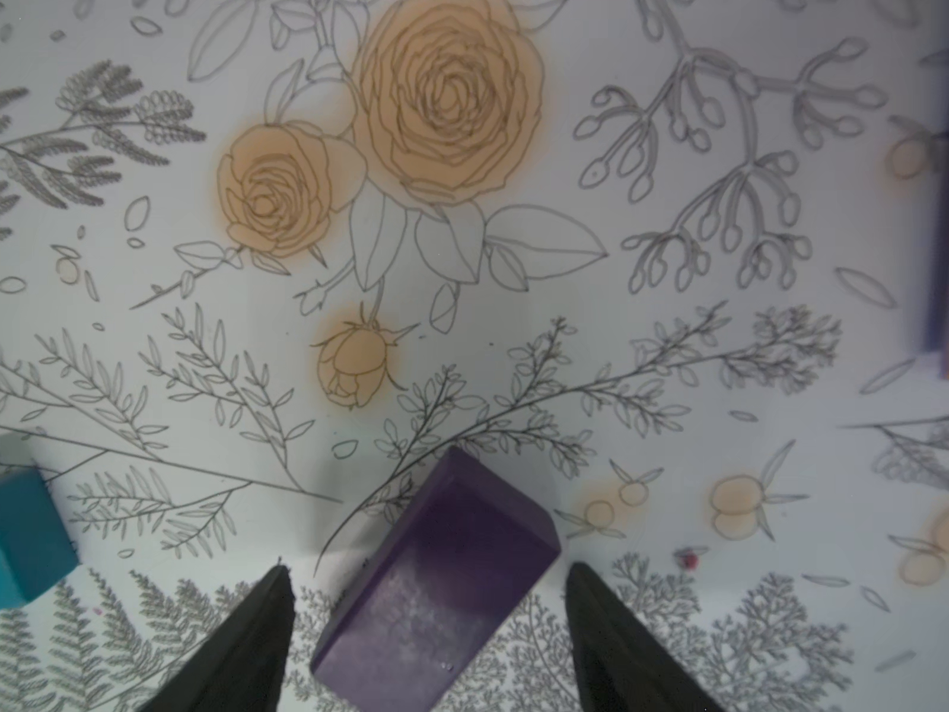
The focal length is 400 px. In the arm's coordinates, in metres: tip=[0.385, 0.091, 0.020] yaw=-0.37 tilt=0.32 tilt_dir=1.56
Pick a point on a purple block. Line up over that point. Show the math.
Purple block: pixel (471, 544)
Where the gripper would land: (426, 586)
Error right in the image ≈ 0.010 m
Error up in the image ≈ 0.017 m
Image right, in the arm's axes = (cos(yaw), sin(yaw)) = (cos(-0.37), sin(-0.37)) = (0.932, -0.362)
Image up, in the arm's axes = (-sin(yaw), cos(yaw)) = (0.362, 0.932)
Move = error right · image right + error up · image up = 0.010 · (0.932, -0.362) + 0.017 · (0.362, 0.932) = (0.015, 0.012) m
Target = tip + move = (0.385, 0.091) + (0.015, 0.012) = (0.400, 0.103) m
Distance to move = √(0.015² + 0.012²) = 0.019 m
Lined up before the move (within 0.02 m)? 0.019 < 0.02, so yes
